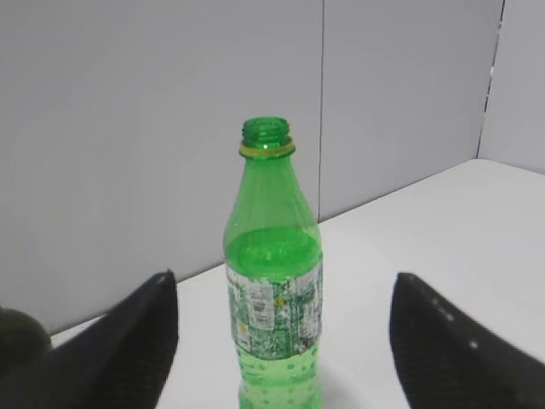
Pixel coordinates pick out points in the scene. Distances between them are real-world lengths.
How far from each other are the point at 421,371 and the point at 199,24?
16.12 inches

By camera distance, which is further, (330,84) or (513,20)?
(513,20)

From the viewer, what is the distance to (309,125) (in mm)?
564

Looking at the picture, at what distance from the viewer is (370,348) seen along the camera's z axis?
0.375 metres

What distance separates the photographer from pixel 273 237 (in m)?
0.239

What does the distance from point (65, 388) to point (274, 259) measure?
0.177 metres

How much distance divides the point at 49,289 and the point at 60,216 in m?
0.079

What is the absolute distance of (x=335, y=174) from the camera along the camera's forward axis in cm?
63.0

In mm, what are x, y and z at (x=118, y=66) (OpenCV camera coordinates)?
(-148, -119, 397)

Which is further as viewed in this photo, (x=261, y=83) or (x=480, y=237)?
(x=480, y=237)

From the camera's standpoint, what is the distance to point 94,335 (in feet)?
0.276

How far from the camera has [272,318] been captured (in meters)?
0.253

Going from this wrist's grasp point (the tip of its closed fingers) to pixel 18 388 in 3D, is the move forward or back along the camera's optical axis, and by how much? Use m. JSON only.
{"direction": "back", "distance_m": 0.054}

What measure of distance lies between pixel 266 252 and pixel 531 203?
0.618 m

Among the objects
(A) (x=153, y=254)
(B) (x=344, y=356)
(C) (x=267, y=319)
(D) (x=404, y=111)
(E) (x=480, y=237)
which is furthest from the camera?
(D) (x=404, y=111)

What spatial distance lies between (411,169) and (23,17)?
61.5cm

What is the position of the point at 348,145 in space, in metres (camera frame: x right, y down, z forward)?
(0.110, -0.071, 0.625)

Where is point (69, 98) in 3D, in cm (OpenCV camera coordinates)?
(-18.6, -8.5, 38.1)

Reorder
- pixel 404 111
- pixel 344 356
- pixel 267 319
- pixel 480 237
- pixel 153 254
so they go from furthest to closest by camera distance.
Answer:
pixel 404 111, pixel 480 237, pixel 153 254, pixel 344 356, pixel 267 319

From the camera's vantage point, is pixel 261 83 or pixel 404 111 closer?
pixel 261 83

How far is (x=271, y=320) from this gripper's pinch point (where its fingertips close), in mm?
142

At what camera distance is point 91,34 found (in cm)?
37.4

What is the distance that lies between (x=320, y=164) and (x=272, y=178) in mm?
375

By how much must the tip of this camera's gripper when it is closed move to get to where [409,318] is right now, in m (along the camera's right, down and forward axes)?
(0.031, -0.002, -0.016)

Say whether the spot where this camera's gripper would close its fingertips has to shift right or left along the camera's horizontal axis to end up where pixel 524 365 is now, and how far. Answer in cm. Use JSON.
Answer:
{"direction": "right", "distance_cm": 4.1}

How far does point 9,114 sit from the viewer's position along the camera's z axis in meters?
0.358

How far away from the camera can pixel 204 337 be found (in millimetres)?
401
